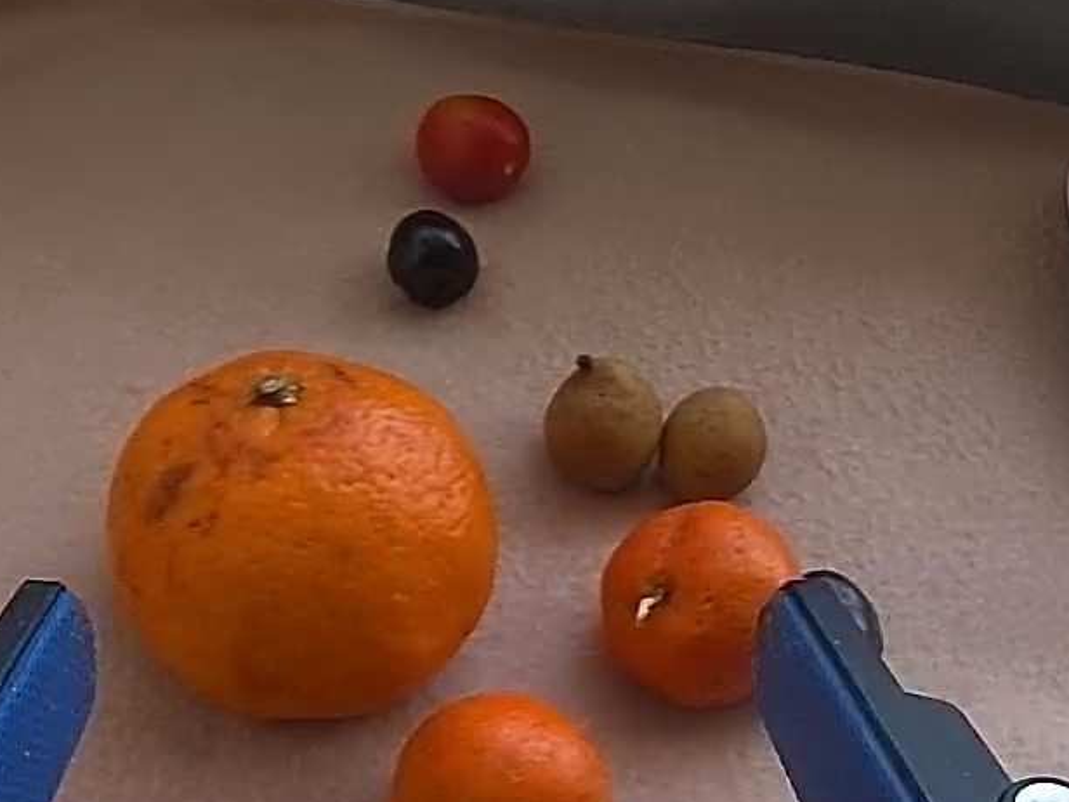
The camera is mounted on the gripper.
Which side of the image centre is crowded by the pink cloth @ (65, 181), left or right? Return JSON. -> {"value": "left"}
Sorting the image centre and the pink cloth @ (65, 181) by x descending, which comes first, the centre or the object? Return JSON. -> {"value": "the centre"}
